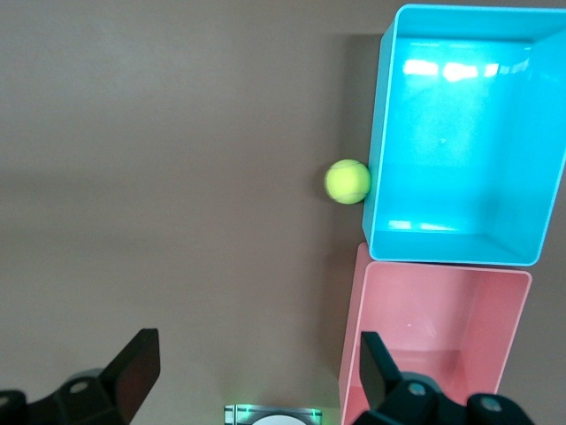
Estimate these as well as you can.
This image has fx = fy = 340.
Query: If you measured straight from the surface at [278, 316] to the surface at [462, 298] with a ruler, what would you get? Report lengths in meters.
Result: 0.334
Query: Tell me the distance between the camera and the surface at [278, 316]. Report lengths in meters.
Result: 0.624
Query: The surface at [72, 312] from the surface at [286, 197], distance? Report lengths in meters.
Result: 0.452
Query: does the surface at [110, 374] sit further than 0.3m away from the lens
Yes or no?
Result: No
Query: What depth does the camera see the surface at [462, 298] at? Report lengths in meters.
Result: 0.610
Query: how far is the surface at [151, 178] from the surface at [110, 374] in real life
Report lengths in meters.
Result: 0.481
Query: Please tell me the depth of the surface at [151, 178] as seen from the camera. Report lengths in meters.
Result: 0.554
